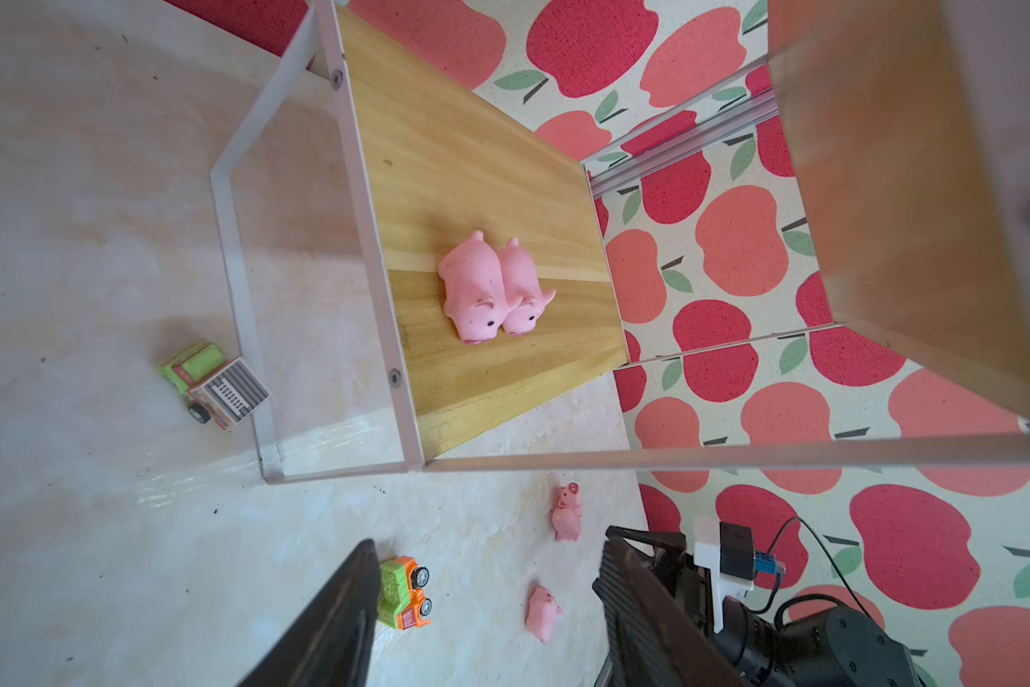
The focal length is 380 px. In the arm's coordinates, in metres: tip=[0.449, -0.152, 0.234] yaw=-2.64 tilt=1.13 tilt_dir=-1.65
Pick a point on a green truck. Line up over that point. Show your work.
Green truck: at (213, 387)
Where the gripper would land: (200, 530)
Gap right in the image ≈ -0.020 m, ignoring height (the point only appears right of the landing spot because of the viewpoint)
Gap up in the image ≈ 0.069 m
Image right, in the arm's axes = (cos(yaw), sin(yaw)) = (cos(-2.64), sin(-2.64)) = (-0.877, -0.481)
Image up, in the arm's axes = (-sin(yaw), cos(yaw)) = (0.481, -0.877)
Move = gap right * image right + gap up * image up = -0.020 * (-0.877, -0.481) + 0.069 * (0.481, -0.877) = (0.051, -0.051) m
Goal = tip + move = (0.449, -0.152) + (0.051, -0.051) = (0.500, -0.203) m
Length of the move = sqrt(0.051^2 + (-0.051)^2) = 0.072 m
Lined up to begin with (within 0.02 m)? 0.072 >= 0.02, so no
